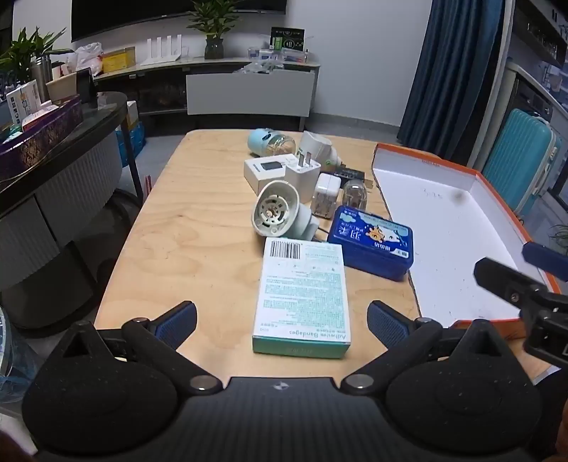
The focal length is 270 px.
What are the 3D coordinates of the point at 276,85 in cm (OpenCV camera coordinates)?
(-2.7, -71.7, 106.0)

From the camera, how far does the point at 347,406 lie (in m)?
0.049

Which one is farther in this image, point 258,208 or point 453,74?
point 453,74

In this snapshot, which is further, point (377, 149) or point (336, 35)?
point (336, 35)

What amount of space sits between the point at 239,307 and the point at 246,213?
0.415 feet

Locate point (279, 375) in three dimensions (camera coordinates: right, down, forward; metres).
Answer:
(-0.002, 0.096, 0.175)

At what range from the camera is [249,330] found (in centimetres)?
20.0

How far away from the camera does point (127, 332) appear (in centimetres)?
8.0

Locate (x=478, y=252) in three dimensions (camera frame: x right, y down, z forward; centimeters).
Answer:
(26.7, 1.4, 28.8)

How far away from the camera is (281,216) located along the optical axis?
24.0 centimetres

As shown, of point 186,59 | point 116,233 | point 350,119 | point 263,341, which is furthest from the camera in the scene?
point 350,119

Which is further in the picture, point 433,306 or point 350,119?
point 350,119

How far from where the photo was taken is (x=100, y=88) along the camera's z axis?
99.2 cm

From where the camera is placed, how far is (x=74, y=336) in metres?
0.071

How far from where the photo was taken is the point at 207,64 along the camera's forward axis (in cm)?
103.3

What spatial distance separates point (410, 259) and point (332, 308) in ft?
0.326

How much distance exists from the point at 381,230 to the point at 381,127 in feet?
5.702

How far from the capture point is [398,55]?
4.150ft

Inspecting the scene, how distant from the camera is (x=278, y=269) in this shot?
0.207m

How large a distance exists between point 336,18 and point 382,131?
875 mm

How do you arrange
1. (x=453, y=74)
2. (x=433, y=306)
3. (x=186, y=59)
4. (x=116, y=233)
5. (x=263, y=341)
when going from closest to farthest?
(x=263, y=341) → (x=433, y=306) → (x=116, y=233) → (x=453, y=74) → (x=186, y=59)

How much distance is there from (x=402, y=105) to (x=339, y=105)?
0.456m

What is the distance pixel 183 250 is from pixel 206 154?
22.4cm
